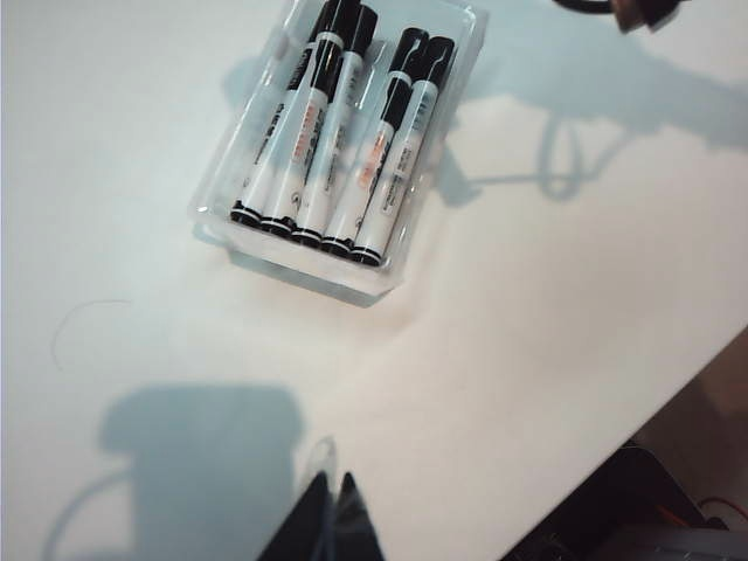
Question: Report fingertip-to-packaging box at column 435, row 151 range.
Answer: About 233 mm.

